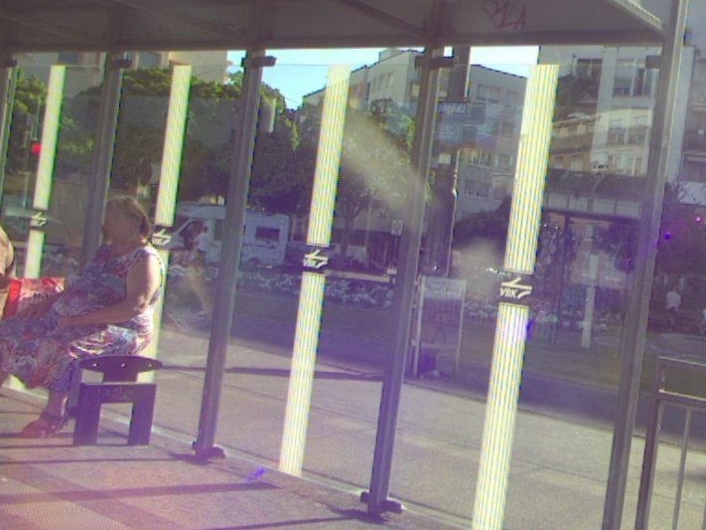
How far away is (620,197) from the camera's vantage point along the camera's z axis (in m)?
33.1

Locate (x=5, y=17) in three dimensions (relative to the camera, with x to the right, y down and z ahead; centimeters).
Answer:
(-186, -132, 612)

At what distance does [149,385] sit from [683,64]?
12.1ft

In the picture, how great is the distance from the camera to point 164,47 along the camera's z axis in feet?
20.5

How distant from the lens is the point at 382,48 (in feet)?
16.6

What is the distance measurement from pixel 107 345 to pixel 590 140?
5645 centimetres

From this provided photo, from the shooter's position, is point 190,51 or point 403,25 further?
point 190,51

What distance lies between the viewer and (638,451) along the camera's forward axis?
868 cm

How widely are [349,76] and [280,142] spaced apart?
4465 centimetres

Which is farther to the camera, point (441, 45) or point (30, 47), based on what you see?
point (30, 47)

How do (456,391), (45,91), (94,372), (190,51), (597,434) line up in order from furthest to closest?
1. (456,391)
2. (597,434)
3. (45,91)
4. (190,51)
5. (94,372)

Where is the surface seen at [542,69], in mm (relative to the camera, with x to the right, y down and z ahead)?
(852, -851, 4375)

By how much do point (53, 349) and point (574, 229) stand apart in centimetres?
2993

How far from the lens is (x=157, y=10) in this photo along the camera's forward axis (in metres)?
5.26

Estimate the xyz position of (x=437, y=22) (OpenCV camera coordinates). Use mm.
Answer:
(409, -1118, 4766)

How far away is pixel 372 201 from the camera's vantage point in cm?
7831

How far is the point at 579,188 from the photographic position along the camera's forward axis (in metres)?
33.9

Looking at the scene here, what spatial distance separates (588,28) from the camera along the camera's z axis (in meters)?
4.26

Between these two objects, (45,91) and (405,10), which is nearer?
(405,10)

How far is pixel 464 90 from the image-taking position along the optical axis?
1271 cm

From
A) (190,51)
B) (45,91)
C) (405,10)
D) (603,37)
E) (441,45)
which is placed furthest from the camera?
(45,91)

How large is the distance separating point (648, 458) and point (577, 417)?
2.41 meters

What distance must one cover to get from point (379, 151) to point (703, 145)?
30.4 metres
